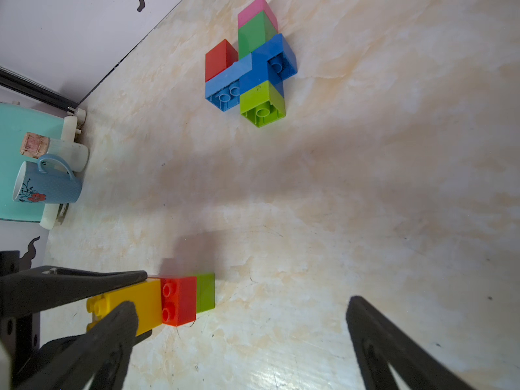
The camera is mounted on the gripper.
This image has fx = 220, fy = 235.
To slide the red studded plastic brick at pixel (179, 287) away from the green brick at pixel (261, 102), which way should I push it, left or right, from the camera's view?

left

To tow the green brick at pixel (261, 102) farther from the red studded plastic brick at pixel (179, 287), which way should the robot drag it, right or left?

right

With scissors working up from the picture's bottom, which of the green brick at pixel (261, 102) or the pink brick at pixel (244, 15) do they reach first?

the green brick

